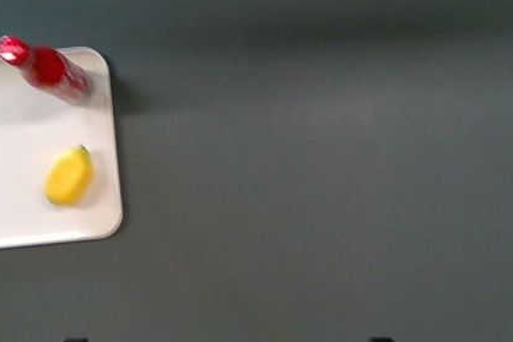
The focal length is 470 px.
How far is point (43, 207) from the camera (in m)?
0.672
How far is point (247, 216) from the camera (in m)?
0.674
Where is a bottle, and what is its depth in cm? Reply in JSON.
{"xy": [42, 64], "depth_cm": 53.3}
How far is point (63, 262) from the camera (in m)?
0.668
